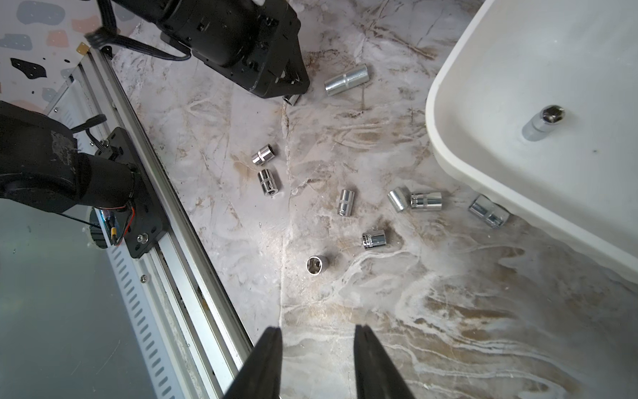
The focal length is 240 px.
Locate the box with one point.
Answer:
[448, 99]

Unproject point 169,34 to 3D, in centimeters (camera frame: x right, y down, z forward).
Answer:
(-10.3, -10.6, 16.7)

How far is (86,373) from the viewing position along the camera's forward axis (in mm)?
338

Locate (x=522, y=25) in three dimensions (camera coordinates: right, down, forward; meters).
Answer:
(0.176, -0.139, 0.208)

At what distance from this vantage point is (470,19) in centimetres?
23.9

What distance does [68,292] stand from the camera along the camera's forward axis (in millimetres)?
377

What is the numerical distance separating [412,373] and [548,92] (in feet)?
0.831

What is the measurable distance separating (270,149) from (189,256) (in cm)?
16.8

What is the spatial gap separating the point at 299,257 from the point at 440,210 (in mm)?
148

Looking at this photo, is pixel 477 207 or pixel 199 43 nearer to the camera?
pixel 199 43

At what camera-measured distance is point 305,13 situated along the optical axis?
30.9 cm

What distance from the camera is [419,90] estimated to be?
0.246 meters

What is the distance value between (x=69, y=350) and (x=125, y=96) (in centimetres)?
38.0

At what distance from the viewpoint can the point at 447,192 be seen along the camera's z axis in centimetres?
22.3

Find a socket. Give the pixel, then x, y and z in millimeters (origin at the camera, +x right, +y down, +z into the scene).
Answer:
(541, 121), at (167, -55, 182)

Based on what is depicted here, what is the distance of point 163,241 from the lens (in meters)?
0.330

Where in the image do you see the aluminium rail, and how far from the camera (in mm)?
[174,202], 337 mm

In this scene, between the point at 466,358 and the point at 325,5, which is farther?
the point at 325,5

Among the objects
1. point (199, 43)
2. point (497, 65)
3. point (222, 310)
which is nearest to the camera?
point (199, 43)

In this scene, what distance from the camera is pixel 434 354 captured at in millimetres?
207
